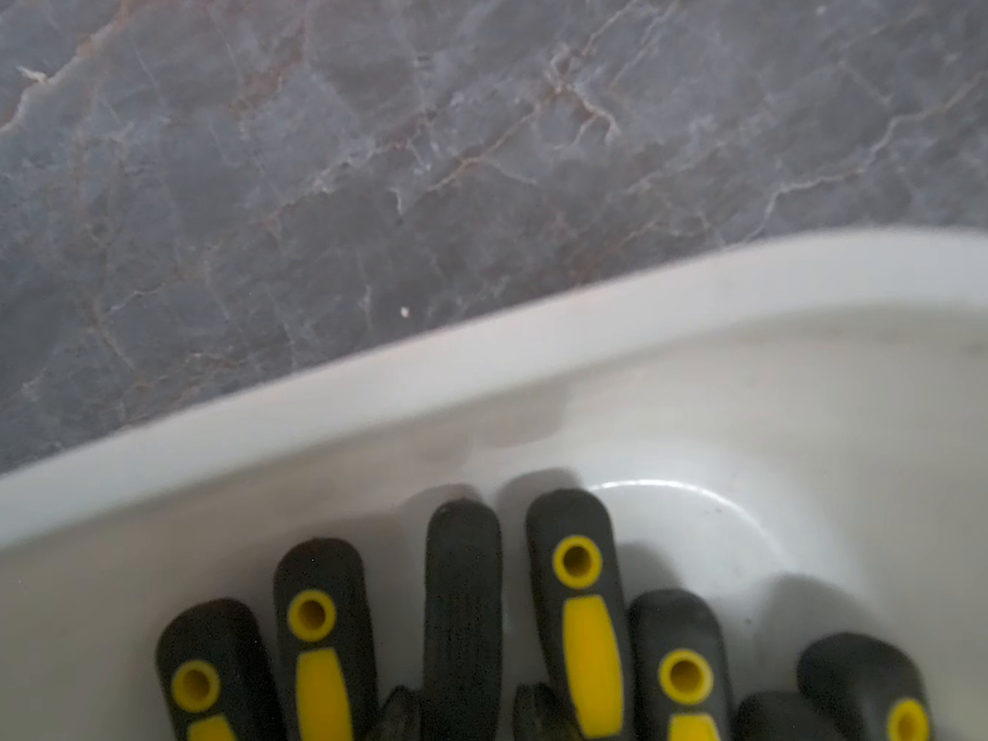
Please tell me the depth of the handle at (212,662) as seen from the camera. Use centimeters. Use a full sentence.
Relative to the camera, the handle at (212,662) sits at a depth of 8 centimetres.
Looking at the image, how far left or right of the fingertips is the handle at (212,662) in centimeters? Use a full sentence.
Taken left-right from the claw, the handle at (212,662) is located 4 centimetres left.
